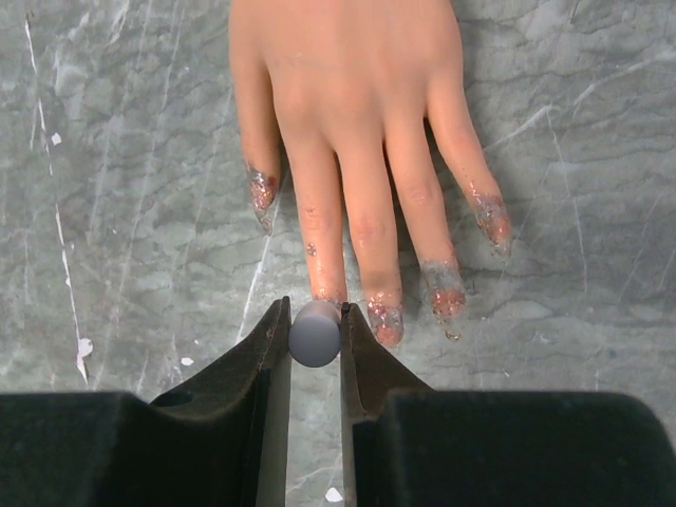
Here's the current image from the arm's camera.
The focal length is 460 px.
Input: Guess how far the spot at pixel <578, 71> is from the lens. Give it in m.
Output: 0.155 meters
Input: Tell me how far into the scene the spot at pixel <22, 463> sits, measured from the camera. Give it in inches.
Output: 1.2 inches
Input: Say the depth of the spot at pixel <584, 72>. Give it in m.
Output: 0.154 meters
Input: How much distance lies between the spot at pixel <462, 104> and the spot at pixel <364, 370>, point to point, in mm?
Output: 109 millimeters
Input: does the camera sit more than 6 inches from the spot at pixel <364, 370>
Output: no
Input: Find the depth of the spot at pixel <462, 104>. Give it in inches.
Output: 6.2 inches
